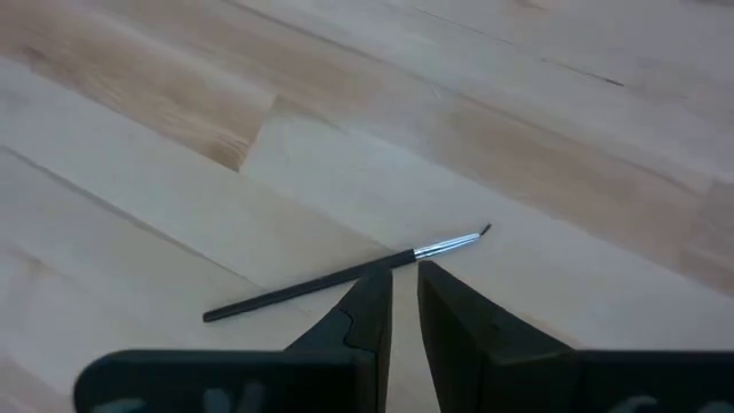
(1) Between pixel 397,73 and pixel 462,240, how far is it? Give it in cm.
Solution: Somewhere around 8.4 centimetres.
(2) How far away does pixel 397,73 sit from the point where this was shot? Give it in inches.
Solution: The depth is 7.0 inches.
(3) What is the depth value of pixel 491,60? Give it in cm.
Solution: That's 17.3 centimetres.
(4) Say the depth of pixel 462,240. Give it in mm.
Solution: It's about 167 millimetres away.
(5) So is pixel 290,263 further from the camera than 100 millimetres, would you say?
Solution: yes
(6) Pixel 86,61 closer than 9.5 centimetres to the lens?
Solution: no
